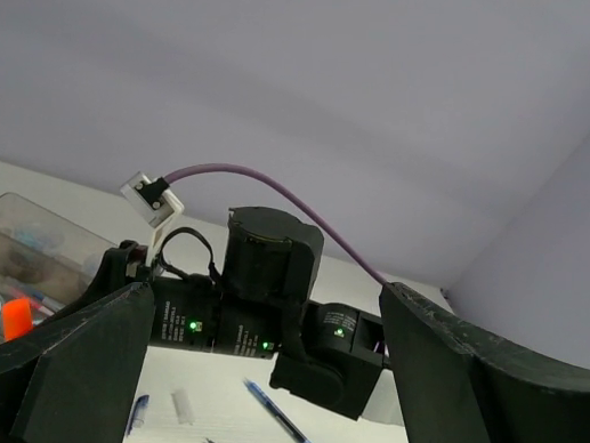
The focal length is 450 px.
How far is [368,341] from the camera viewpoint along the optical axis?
1.134 ft

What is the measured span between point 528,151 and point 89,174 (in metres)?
0.881

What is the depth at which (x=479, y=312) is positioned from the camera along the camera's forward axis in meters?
1.080

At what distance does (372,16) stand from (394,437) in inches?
25.52

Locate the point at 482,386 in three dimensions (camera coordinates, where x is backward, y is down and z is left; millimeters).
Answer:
(-74, 28, -31)

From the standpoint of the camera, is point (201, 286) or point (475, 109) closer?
point (201, 286)

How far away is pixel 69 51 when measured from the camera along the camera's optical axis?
25.46 inches

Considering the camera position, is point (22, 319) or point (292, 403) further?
point (292, 403)

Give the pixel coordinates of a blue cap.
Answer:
(137, 412)

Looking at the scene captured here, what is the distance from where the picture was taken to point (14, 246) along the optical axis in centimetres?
51.1

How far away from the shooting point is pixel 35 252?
1.685ft

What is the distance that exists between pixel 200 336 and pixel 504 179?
872mm

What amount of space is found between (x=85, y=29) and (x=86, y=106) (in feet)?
0.378

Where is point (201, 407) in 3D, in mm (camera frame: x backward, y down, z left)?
(-521, 222, 112)

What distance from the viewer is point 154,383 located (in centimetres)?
51.7

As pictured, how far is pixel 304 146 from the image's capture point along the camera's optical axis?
0.831m

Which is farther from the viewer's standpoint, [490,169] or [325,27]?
[490,169]

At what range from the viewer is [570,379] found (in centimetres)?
6.7
